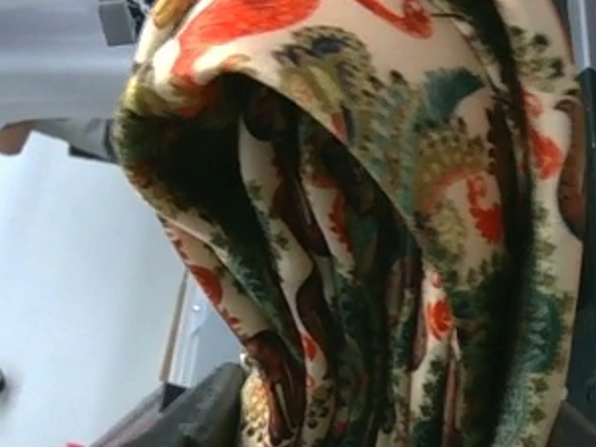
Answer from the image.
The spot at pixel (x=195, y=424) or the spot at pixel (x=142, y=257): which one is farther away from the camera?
The spot at pixel (x=142, y=257) lies farther out.
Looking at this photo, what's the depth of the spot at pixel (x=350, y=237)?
The depth is 100 mm.
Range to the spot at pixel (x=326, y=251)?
The spot at pixel (x=326, y=251) sits about 101 mm away.
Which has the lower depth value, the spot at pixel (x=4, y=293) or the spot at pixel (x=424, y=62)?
The closer one is the spot at pixel (x=424, y=62).
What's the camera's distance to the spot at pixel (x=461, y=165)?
That's 79 mm.
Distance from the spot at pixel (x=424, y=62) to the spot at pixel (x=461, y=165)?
approx 10 mm
